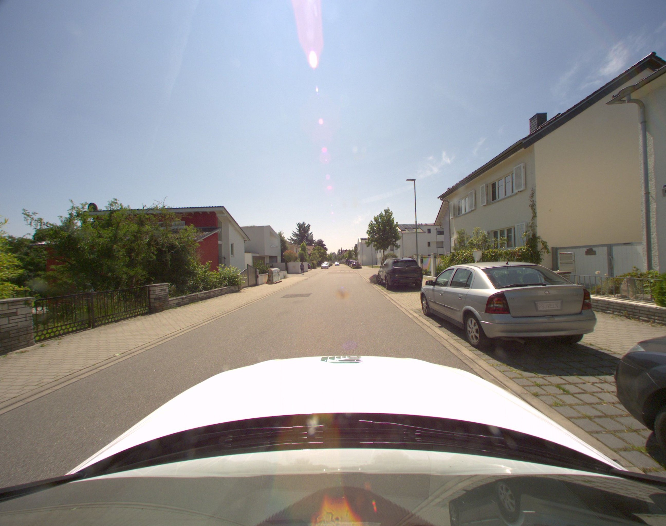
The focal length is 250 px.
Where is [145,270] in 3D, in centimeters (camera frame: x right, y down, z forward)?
(-790, 35, 1023)

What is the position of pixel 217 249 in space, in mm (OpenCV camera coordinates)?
(-10410, -1067, 21578)

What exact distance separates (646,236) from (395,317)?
26.8 feet

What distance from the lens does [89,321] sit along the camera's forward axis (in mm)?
6418

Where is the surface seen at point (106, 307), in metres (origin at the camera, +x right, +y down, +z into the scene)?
(-6.54, 1.29, 7.05)

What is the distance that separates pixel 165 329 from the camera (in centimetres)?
630

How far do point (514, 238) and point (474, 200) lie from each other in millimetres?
4373

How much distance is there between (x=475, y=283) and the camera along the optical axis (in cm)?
439

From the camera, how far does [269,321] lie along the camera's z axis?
6781mm

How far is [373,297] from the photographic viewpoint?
11.1 m

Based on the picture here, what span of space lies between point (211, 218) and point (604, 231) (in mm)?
25413

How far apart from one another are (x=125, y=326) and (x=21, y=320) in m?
1.91

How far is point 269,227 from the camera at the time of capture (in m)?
37.1

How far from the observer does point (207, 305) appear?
986cm

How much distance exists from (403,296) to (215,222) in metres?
17.8

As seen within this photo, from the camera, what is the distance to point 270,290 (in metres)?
15.6

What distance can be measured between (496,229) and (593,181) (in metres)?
4.47

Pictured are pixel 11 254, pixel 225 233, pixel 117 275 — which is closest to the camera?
pixel 11 254

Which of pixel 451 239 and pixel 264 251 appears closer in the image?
pixel 451 239

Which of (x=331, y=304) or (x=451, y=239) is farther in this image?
(x=451, y=239)

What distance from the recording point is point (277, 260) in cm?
4185

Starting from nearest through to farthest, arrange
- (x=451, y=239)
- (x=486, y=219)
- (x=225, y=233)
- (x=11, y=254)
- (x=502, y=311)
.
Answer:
(x=502, y=311)
(x=11, y=254)
(x=486, y=219)
(x=451, y=239)
(x=225, y=233)

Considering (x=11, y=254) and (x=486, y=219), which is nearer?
(x=11, y=254)
